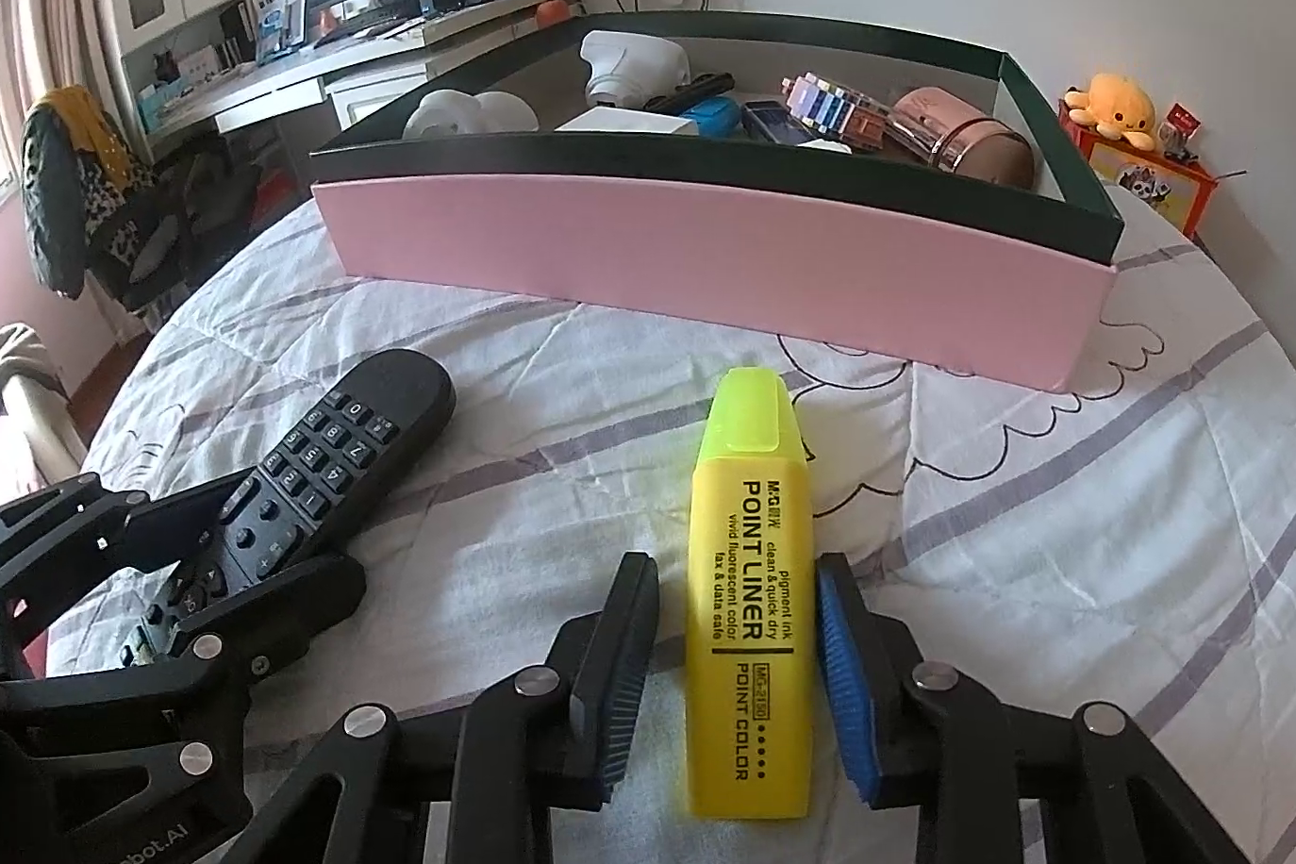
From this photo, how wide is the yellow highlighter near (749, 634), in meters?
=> 0.024 m.
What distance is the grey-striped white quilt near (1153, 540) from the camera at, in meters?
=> 0.116 m.
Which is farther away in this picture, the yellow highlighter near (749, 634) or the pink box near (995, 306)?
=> The pink box.
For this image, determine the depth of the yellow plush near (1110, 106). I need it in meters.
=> 0.762 m.
